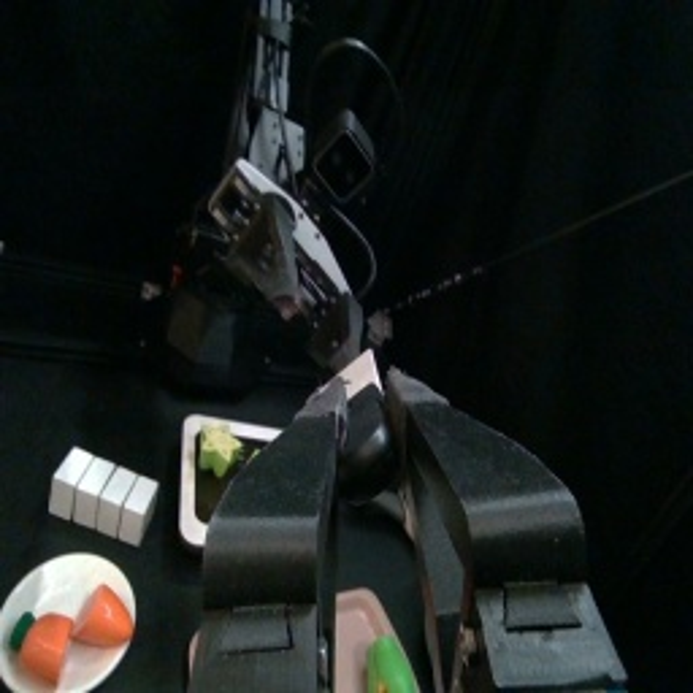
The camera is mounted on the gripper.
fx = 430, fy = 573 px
How far would I have to move to get from the spot at <550, 79> to the spot at <659, 358> in a straight line? In centimeters, please. Format: JSON
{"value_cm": 29.2}

Please estimate how far the spot at <131, 439> lies from the spot at <144, 485>. In centimeters, please. Format: JSON
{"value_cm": 8.4}

The spot at <651, 139> vs the spot at <144, 485>, which is nearer the lens? Format: JSON
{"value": "spot at <144, 485>"}

Of the spot at <131, 439> and the spot at <550, 79>, which has the smaller depth? Format: JSON
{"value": "spot at <131, 439>"}

Is the spot at <437, 228> more than 44cm from where the picture was taken? Format: JSON
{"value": true}

Please report the distance between the lens and the spot at <659, 358>. In centimeters, please. Format: JSON
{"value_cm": 49.3}

Along the viewing direction, how far away is the spot at <415, 347>? In centimeters, please. Format: JSON
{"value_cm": 73.3}

The spot at <437, 228> from the spot at <651, 139>, distance? In centimeters, please. Format: JSON
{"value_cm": 29.4}

